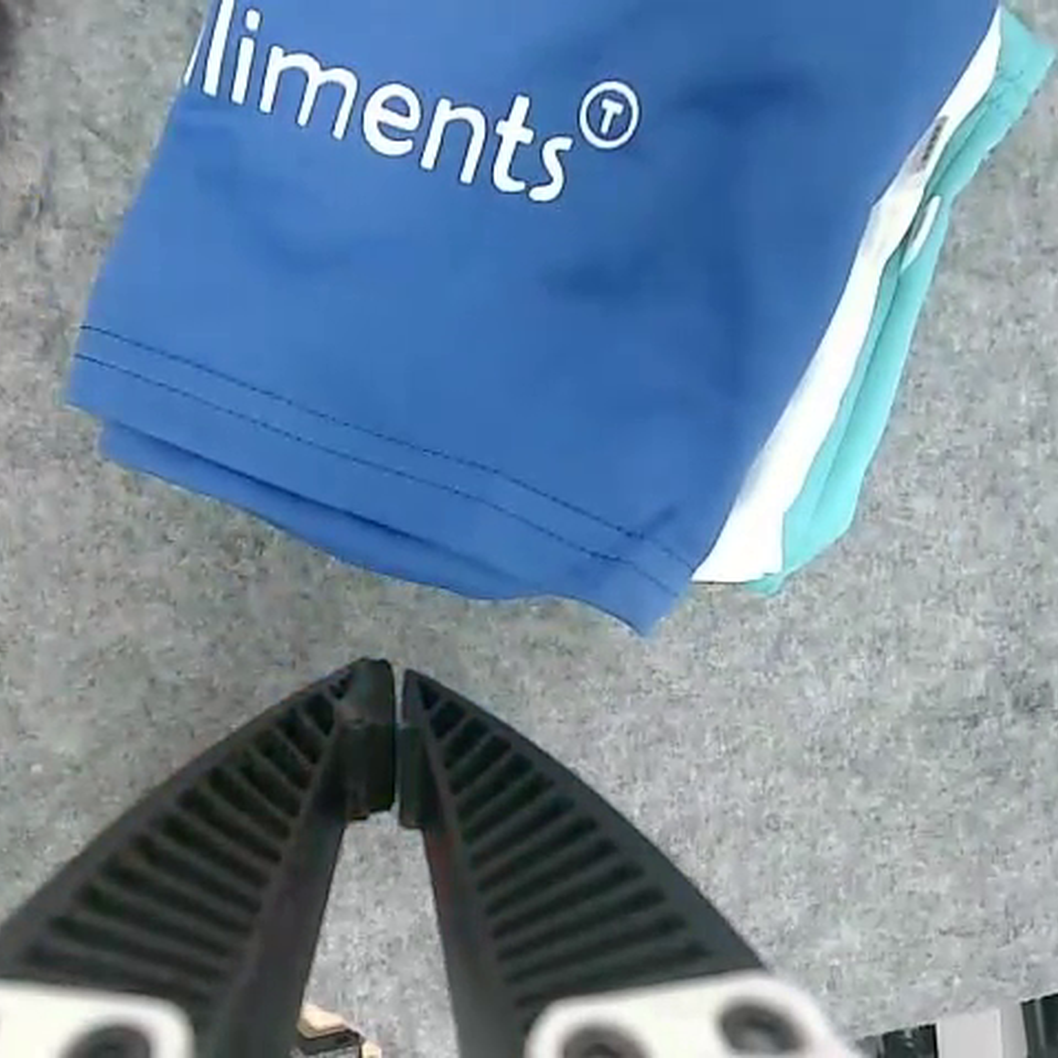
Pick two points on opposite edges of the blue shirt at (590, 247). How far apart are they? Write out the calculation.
Physical size ≈ 17.5 cm
Edges: (183, 79), (900, 376)
Size in the image = sqrt((900 - 183)^2 + (376 - 79)^2) = 776 px
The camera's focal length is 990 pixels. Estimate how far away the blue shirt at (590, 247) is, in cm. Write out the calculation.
Depth = focal length * physical size / size in the image = 990 * 17.5 / 776 = 22.3 cm
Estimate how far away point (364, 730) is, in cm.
12.2
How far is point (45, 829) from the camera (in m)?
0.262
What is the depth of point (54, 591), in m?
0.253
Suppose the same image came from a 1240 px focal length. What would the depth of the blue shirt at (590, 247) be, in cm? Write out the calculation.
Depth = focal length * physical size / size in the image = 1240 * 17.5 / 776 = 28.0 cm
